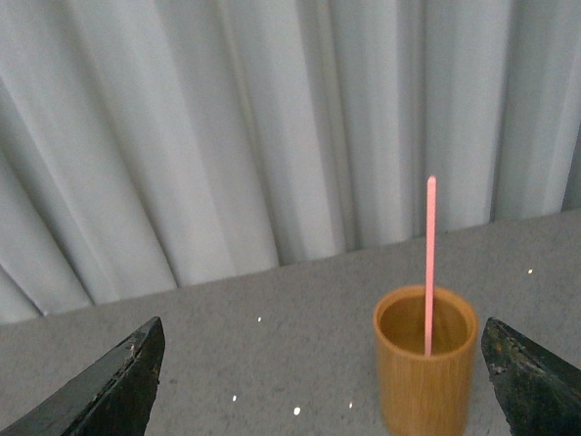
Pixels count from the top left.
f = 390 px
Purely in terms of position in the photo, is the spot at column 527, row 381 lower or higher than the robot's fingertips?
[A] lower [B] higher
A
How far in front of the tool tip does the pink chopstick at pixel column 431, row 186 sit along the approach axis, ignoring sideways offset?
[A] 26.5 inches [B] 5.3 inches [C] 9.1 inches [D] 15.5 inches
C
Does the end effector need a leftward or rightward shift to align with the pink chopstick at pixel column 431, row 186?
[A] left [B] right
B
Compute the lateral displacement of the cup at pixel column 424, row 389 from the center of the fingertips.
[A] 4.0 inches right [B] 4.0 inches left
A
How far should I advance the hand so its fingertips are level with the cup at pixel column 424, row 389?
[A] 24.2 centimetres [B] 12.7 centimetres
B
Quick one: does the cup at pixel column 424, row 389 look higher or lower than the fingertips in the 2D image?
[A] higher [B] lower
B
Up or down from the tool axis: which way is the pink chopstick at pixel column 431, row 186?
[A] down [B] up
A
